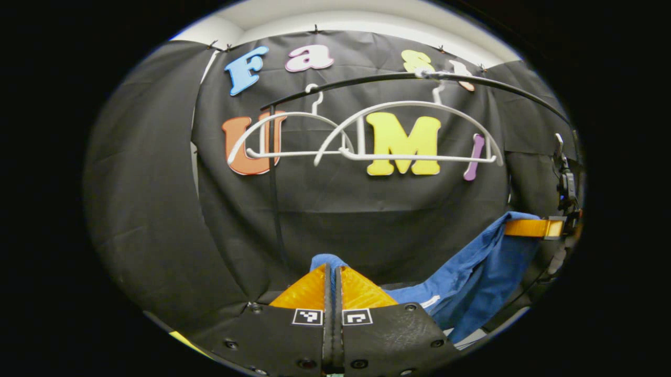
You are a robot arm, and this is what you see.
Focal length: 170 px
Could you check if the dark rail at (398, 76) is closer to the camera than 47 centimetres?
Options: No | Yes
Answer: Yes
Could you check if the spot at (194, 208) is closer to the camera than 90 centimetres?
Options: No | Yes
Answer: Yes
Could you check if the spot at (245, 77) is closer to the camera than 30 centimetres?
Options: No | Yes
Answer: No
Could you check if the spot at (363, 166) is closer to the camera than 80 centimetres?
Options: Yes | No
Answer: Yes
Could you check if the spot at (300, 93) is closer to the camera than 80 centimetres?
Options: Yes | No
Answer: Yes
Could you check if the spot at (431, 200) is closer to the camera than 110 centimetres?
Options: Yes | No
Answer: Yes
